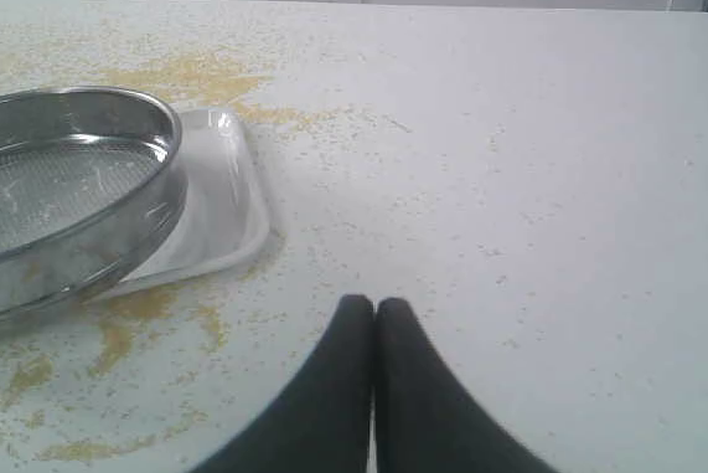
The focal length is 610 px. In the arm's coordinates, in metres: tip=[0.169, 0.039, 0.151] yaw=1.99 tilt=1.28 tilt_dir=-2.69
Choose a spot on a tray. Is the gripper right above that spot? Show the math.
Tray: at (230, 204)
Where the gripper would land: below the picture
Error right in the picture ≈ -0.110 m
Error up in the picture ≈ 0.243 m
Picture right, in the arm's axes = (cos(yaw), sin(yaw)) = (cos(1.99), sin(1.99)) = (-0.407, 0.913)
Picture up, in the arm's axes = (-sin(yaw), cos(yaw)) = (-0.913, -0.407)
Move = error right × picture right + error up × picture up = -0.110 × (-0.407, 0.913) + 0.243 × (-0.913, -0.407) = (-0.177, -0.199) m
New position = tip + move = (0.169, 0.039) + (-0.177, -0.199) = (-0.008, -0.160) m
Length of the move = √((-0.177)² + (-0.199)²) = 0.266 m
Lined up (within 0.02 m)? 0.266 ≥ 0.02, so no
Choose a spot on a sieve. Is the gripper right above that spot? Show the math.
Sieve: at (67, 195)
Where the gripper would land: below the picture
Error right in the picture ≈ -0.221 m
Error up in the picture ≈ 0.253 m
Picture right, in the arm's axes = (cos(yaw), sin(yaw)) = (cos(1.99), sin(1.99)) = (-0.407, 0.913)
Picture up, in the arm's axes = (-sin(yaw), cos(yaw)) = (-0.913, -0.407)
Move = error right × picture right + error up × picture up = -0.221 × (-0.407, 0.913) + 0.253 × (-0.913, -0.407) = (-0.141, -0.305) m
New position = tip + move = (0.169, 0.039) + (-0.141, -0.305) = (0.028, -0.266) m
Length of the move = √((-0.141)² + (-0.305)²) = 0.336 m
Lined up (within 0.02 m)? 0.336 ≥ 0.02, so no
